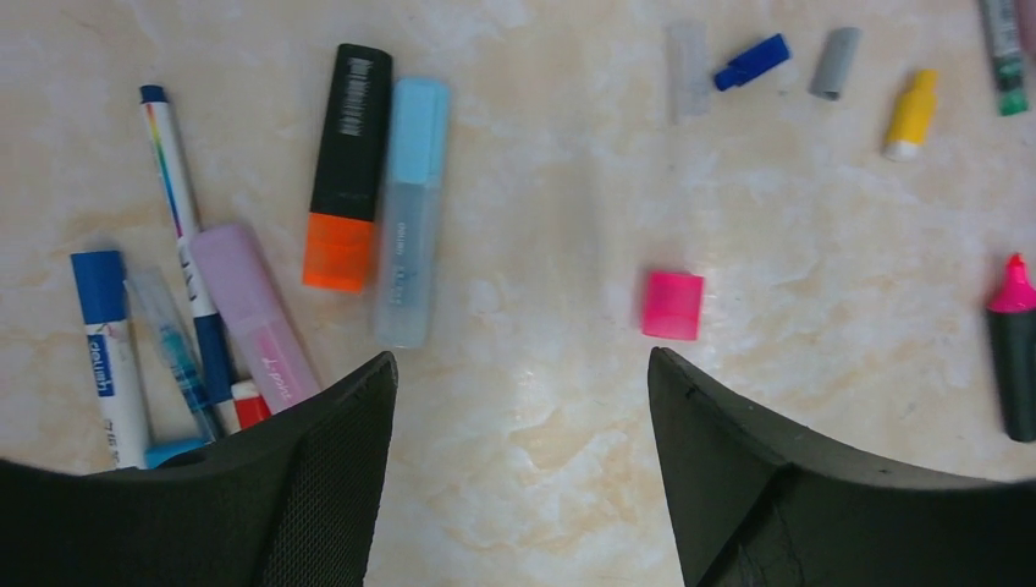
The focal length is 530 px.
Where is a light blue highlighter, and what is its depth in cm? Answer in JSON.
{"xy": [411, 208], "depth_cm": 22.9}
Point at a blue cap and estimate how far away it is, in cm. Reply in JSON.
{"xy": [100, 286], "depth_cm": 22.5}
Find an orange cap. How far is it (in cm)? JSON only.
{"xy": [337, 253], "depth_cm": 22.7}
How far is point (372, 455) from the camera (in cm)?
12.1
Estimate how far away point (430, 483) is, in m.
0.26
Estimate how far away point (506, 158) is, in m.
0.24
